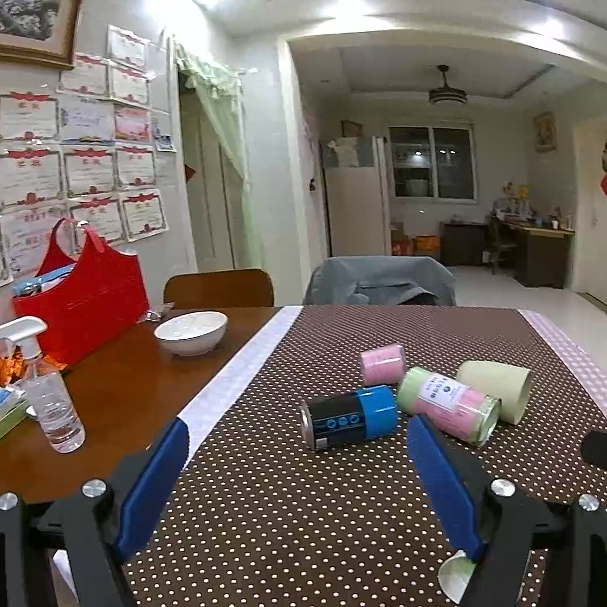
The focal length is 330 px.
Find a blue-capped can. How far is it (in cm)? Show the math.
Location: (350, 417)
Edge pixels: (301, 428), (398, 407)
Size in the image = sqrt((398 - 301)^2 + (428 - 407)^2) = 99 px
True size ≈ 11.9 cm
Depth = focal length * true size / size in the image = 330 * 11.9 / 99 = 39.7 cm
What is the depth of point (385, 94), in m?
3.757
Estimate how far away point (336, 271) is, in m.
1.127
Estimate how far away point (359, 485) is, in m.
0.342
